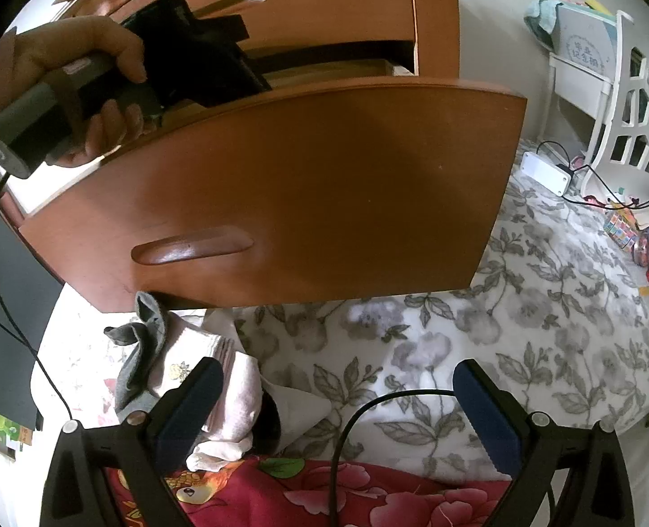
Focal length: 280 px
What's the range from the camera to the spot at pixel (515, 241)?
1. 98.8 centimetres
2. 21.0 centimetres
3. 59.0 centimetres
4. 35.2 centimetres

4

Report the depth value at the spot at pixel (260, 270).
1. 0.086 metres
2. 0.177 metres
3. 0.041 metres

2

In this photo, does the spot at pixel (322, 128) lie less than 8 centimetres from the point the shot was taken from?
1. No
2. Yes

1

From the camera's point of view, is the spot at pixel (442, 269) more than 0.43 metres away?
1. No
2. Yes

1

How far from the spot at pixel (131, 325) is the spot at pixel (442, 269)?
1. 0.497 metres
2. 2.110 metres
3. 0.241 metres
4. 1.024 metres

3

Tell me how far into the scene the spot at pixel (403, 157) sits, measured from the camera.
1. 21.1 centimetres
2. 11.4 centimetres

2

